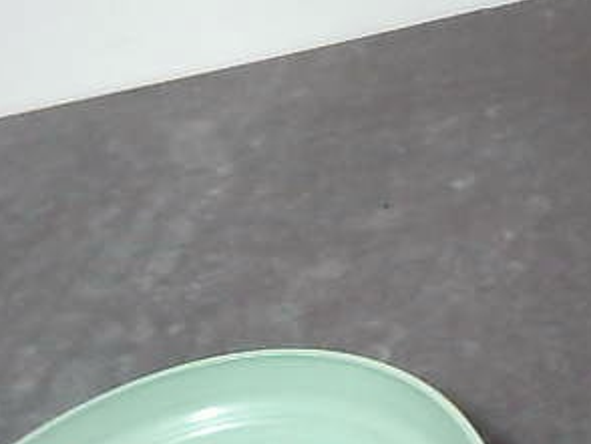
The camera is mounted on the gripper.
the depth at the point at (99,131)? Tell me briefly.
71.5 cm.

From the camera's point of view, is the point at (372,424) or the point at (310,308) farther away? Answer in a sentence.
The farther one is the point at (310,308).

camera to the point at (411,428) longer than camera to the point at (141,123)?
Nope.

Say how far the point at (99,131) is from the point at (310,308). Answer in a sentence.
I'd say 36.2 cm.

